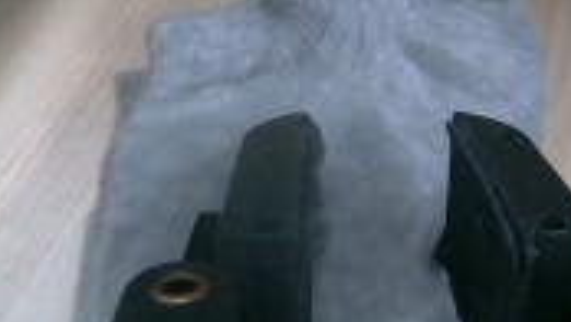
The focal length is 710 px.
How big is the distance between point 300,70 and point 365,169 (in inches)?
0.97

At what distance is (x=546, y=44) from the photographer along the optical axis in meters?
0.174

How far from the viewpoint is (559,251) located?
0.071 m

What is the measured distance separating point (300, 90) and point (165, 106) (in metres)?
0.021

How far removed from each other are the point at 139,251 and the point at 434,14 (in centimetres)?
7.3

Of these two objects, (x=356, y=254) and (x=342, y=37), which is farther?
(x=342, y=37)

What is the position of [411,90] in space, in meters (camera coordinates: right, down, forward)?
(0.021, -0.012, 0.119)

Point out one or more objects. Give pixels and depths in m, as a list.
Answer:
- fabric (356, 165): 0.100 m

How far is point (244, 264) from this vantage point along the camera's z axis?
0.071m

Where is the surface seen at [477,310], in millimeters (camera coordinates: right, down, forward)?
(23, 18, 85)

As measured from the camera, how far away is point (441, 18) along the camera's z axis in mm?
137

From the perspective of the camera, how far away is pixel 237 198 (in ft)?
0.254

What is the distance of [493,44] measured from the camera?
0.141 metres

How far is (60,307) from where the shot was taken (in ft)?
0.387

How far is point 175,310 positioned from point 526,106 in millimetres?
94

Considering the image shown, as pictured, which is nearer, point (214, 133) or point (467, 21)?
point (214, 133)

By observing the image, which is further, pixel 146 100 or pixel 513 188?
pixel 146 100

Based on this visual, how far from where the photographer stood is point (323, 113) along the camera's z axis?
0.109 meters
